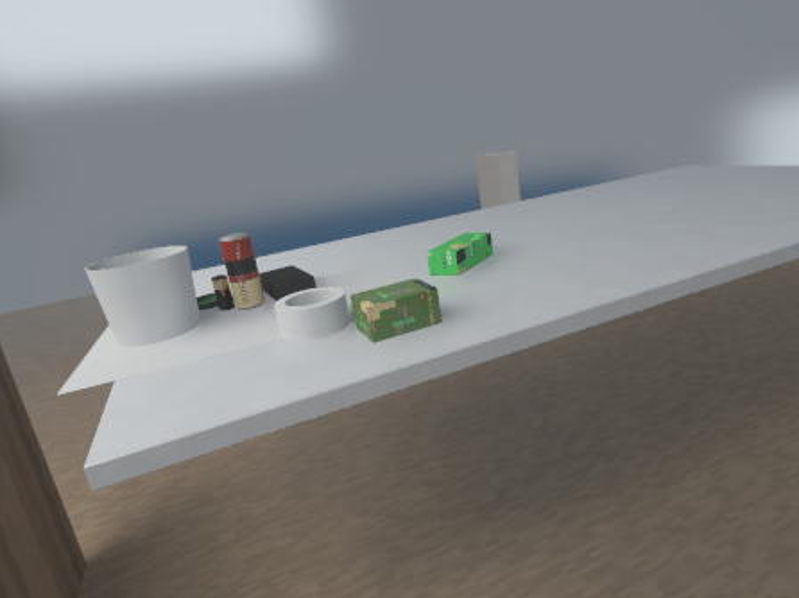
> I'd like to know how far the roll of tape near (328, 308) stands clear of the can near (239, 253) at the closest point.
6.1 in.
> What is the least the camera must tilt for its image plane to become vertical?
17°.
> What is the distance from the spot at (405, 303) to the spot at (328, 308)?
4.7 in.
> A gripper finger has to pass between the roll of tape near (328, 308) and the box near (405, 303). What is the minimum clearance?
0.7 in.
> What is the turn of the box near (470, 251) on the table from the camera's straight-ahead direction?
37°.
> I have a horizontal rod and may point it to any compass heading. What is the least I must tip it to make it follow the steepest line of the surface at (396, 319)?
90°.
